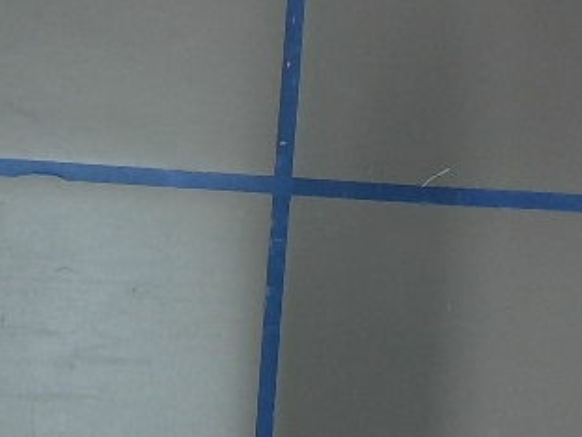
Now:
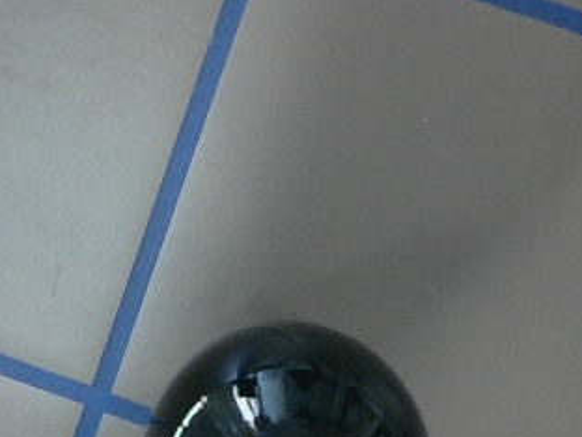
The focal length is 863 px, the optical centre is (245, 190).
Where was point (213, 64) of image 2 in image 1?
[272, 310]
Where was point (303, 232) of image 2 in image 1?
[378, 418]
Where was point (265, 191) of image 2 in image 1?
[340, 395]
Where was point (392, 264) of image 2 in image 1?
[454, 422]
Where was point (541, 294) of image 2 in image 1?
[576, 412]
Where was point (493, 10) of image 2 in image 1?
[476, 210]
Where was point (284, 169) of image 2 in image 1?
[350, 373]
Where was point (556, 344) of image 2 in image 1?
out of view
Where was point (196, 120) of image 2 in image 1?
[271, 356]
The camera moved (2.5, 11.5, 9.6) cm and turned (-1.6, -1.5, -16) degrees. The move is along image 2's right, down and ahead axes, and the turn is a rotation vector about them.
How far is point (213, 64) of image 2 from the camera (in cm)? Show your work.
Match in image 1: (272, 310)
Lens distortion: small
Without the rotation = (272, 310) rotated by (1.6, 1.5, 16) degrees = (264, 292)
Shift in y = 292 − 64 = 228 px
Pixels from centre = 292 − 190 = 102 px
Depth = (focal length × move down − pixels from centre × move ahead) ÷ shift = (863 × 11.5 − 102 × 9.6) ÷ 228 = (9924.5 − 979.2) ÷ 228 = 8945.3 ÷ 228 = 39.2 cm
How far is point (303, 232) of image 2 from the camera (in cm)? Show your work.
Match in image 1: (378, 418)
Lens distortion: small
Without the rotation = (378, 418) rotated by (1.6, 1.5, 16) degrees = (335, 424)
Shift in y = 424 − 232 = 192 px
Pixels from centre = 424 − 190 = 234 px
Depth = (focal length × move down − pixels from centre × move ahead) ÷ shift = (863 × 11.5 − 234 × 9.6) ÷ 192 = (9924.5 − 2246.4) ÷ 192 = 7678.1 ÷ 192 = 40.0 cm
